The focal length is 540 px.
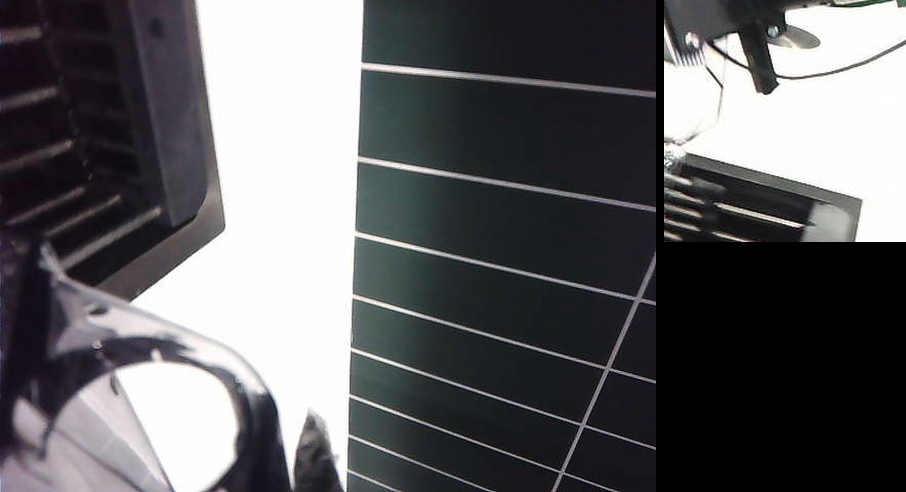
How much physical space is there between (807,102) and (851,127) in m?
0.082

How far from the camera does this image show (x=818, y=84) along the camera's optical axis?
832 millimetres

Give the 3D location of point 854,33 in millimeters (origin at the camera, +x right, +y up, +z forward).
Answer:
(148, 188, 1153)

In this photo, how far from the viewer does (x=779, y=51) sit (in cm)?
93.8

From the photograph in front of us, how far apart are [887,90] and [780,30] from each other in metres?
0.503

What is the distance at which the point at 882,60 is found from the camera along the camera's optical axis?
102.2 cm

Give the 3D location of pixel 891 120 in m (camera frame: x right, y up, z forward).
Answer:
(0.149, 0.001, 0.759)

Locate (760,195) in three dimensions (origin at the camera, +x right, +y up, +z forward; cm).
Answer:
(-2.3, -7.2, 52.8)

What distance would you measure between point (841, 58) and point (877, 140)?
315 millimetres

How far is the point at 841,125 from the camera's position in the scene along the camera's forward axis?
709 millimetres

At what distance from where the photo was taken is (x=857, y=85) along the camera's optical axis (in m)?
0.865

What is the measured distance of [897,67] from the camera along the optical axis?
3.284ft

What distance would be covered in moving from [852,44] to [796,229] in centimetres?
62.0

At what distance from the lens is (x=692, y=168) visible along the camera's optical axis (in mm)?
537

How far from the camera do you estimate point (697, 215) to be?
1.757 ft

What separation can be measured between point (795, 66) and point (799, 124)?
207 mm

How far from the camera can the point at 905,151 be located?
671 millimetres

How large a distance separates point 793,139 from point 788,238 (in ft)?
0.509

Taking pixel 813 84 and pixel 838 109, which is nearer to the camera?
pixel 838 109
